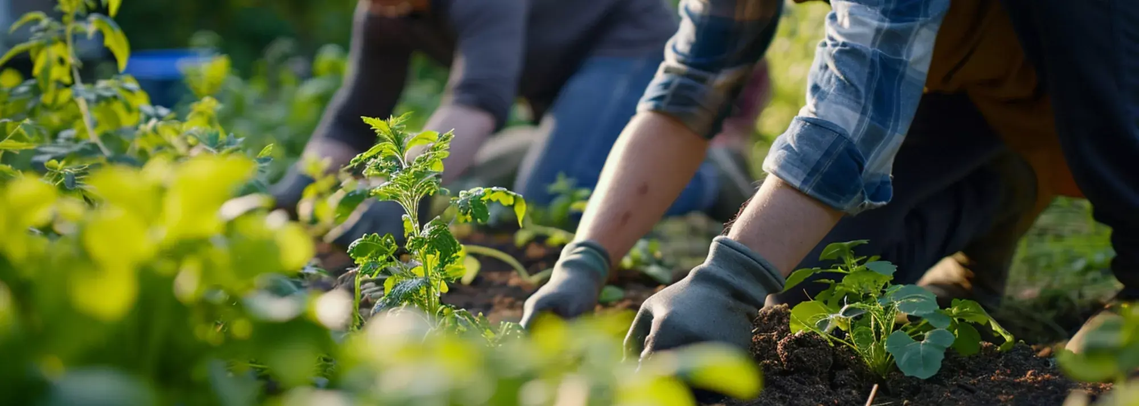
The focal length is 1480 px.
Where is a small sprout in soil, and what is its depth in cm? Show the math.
Location: (887, 316)
Opposite edges: (787, 282), (1010, 345)
Size in the image = sqrt((1010 - 787)**2 + (345 - 282)**2) = 232 px
Real size ~ 24.4 cm
Distance = focal length * real size / size in the image = 1480 * 24.4 / 232 = 155.7 cm
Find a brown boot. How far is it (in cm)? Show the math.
Location: (991, 245)
Opposite edges: (947, 304), (1031, 167)
Size in the image = sqrt((1031 - 947)**2 + (304 - 167)**2) = 161 px
Real size ~ 22.9 cm
Distance = focal length * real size / size in the image = 1480 * 22.9 / 161 = 210.5 cm
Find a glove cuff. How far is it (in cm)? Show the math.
Location: (744, 268)
Opposite edges: (711, 247), (780, 291)
Size in the image = sqrt((780 - 711)**2 + (291 - 247)**2) = 82 px
Real size ~ 8.5 cm
Distance = focal length * real size / size in the image = 1480 * 8.5 / 82 = 153.4 cm
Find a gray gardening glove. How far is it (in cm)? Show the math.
Location: (706, 302)
Opposite edges: (625, 349), (772, 266)
Size in the image = sqrt((772 - 625)**2 + (349 - 266)**2) = 169 px
Real size ~ 17.4 cm
Distance = focal length * real size / size in the image = 1480 * 17.4 / 169 = 152.4 cm
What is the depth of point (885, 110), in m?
1.532
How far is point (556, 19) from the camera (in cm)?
278.5
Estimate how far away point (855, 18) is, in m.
1.528
